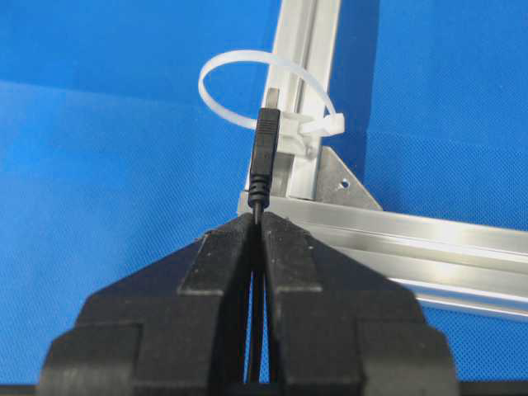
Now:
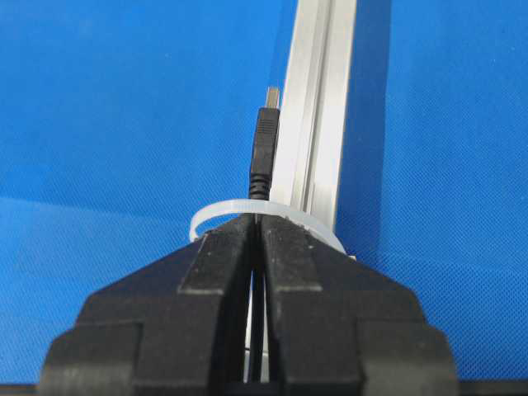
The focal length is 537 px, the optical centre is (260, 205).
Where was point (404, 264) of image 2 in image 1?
[391, 140]
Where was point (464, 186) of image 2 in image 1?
[448, 76]
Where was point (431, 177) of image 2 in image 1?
[419, 69]
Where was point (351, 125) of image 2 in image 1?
[348, 26]
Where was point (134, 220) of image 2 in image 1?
[153, 105]
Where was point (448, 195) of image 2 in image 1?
[433, 84]
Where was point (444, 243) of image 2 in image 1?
[427, 123]
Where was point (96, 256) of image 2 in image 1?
[119, 134]
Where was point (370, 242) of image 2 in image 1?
[361, 122]
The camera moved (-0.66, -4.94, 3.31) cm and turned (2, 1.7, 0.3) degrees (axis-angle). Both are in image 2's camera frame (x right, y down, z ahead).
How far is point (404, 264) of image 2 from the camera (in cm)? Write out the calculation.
Match in image 1: (391, 140)
Lens distortion: small
With the camera's turn undone = (391, 140) rotated by (-2, -1.7, -0.3) degrees = (374, 159)
Disparity in y = 159 - 264 = -105 px
Pixels from centre = 159 - 205 = -46 px
Depth = (focal length · move down - pixels from centre · move ahead) / disparity = (537 · (-4.94) - (-46) · 3.31) / (-105) = (-2652.78 - (-152.26)) / (-105) = -2500.52 / (-105) = 23.8 cm
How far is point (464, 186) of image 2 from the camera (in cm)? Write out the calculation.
Match in image 1: (448, 76)
Lens distortion: small
With the camera's turn undone = (448, 76) rotated by (-2, -1.7, -0.3) degrees = (428, 96)
Disparity in y = 96 - 186 = -90 px
Pixels from centre = 96 - 205 = -109 px
Depth = (focal length · move down - pixels from centre · move ahead) / disparity = (537 · (-4.94) - (-109) · 3.31) / (-90) = (-2652.78 - (-360.79)) / (-90) = -2291.99 / (-90) = 25.5 cm
